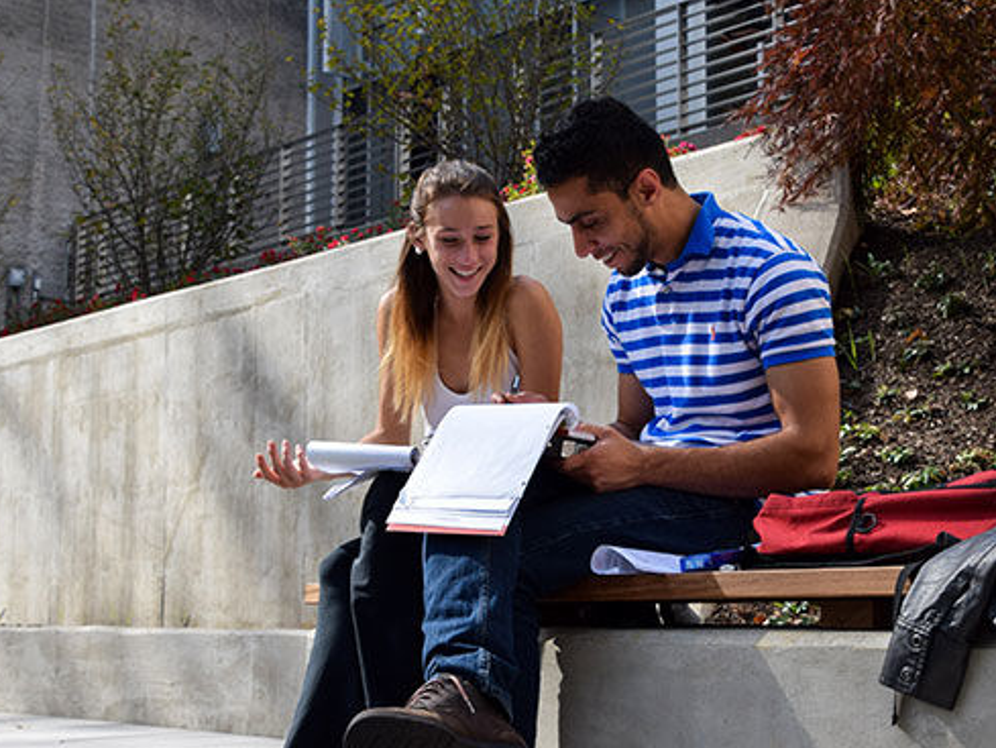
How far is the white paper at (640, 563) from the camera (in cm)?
275.6
